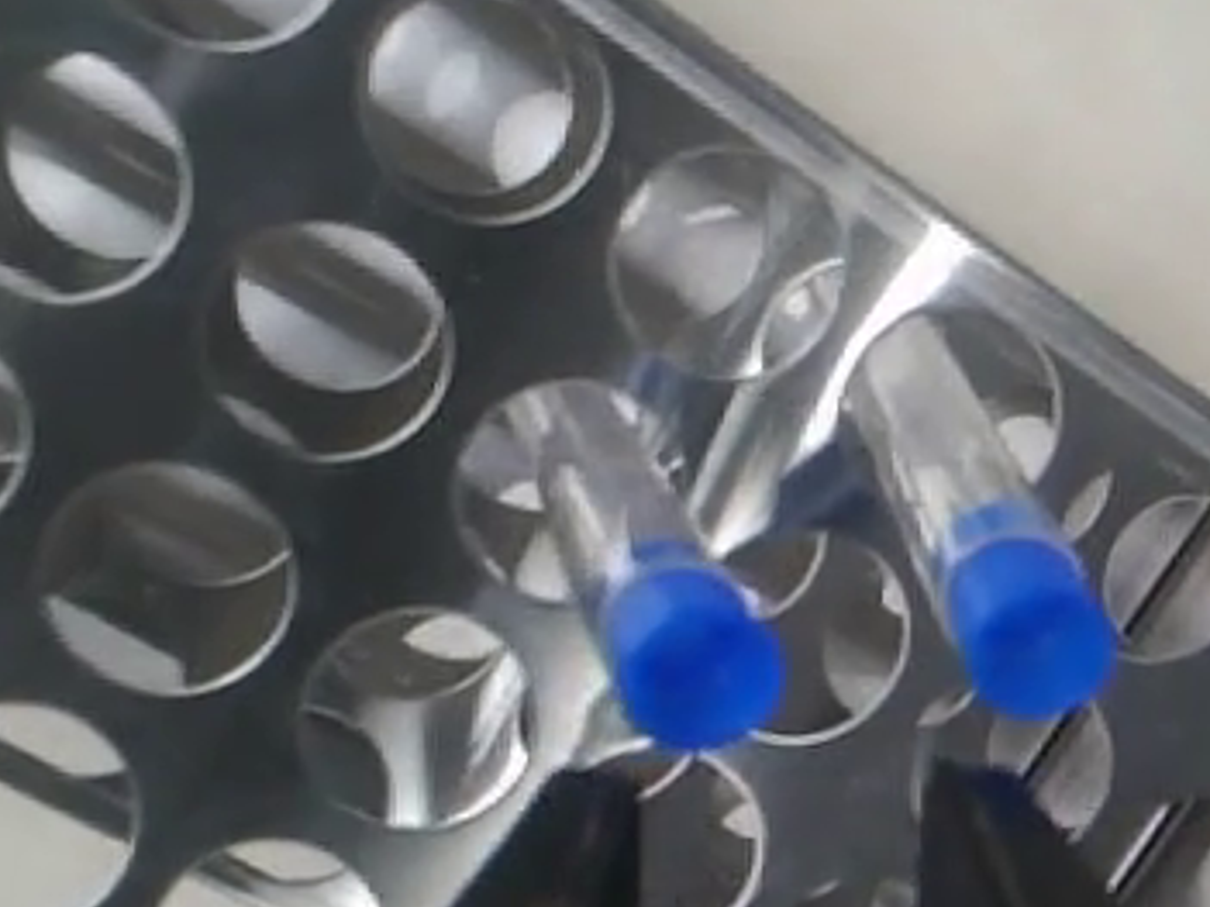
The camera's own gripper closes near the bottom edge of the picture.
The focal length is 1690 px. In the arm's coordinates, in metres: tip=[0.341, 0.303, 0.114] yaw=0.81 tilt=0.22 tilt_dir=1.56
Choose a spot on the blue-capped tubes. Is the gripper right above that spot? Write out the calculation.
Blue-capped tubes: at (691, 650)
Where the gripper would land: (633, 471)
Offset right in the picture ~ -0.006 m, after correcting for the viewing angle (in raw pixels, the point is right of the landing spot)
Offset up in the picture ~ 0.015 m, after correcting for the viewing angle (in raw pixels, the point is below the landing spot)
Picture right, in the arm's axes = (cos(yaw), sin(yaw)) = (cos(0.81), sin(0.81)) = (0.689, 0.724)
Picture up, in the arm's axes = (-sin(yaw), cos(yaw)) = (-0.724, 0.689)
Move = offset right * picture right + offset up * picture up = -0.006 * (0.689, 0.724) + 0.015 * (-0.724, 0.689) = (-0.015, 0.006) m
New position = tip + move = (0.341, 0.303) + (-0.015, 0.006) = (0.326, 0.309) m
Distance to move = sqrt((-0.015)**2 + 0.006**2) = 0.016 m
Lined up (within 0.02 m)? 0.016 < 0.02, so yes
